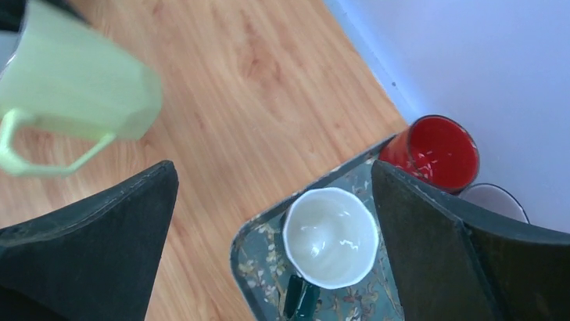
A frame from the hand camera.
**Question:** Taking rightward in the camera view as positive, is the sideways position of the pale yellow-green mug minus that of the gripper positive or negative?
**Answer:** Negative

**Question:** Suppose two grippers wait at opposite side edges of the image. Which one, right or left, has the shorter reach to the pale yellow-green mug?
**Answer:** Left

